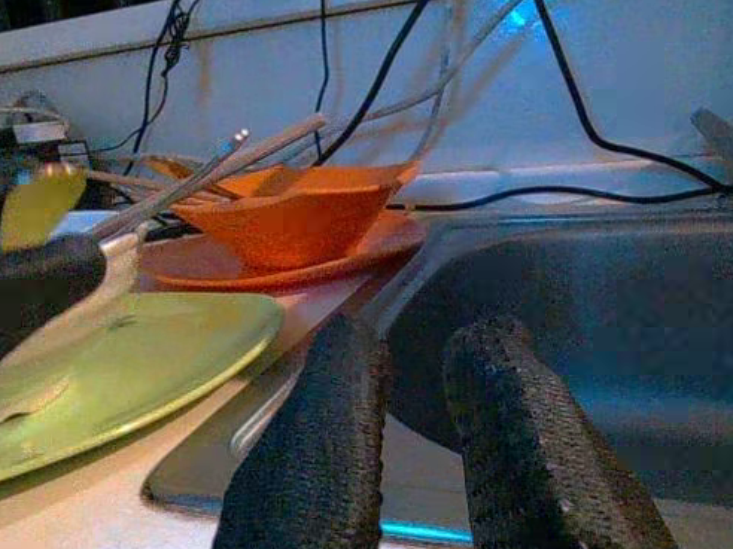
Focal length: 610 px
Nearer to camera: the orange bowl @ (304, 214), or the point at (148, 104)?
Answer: The orange bowl @ (304, 214)
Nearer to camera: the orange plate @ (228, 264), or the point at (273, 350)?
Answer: The point at (273, 350)
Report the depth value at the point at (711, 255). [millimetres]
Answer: 425mm
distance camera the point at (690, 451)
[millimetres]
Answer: 432mm
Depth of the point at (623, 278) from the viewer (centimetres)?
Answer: 45.3cm
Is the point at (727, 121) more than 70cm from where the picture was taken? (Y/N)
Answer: N
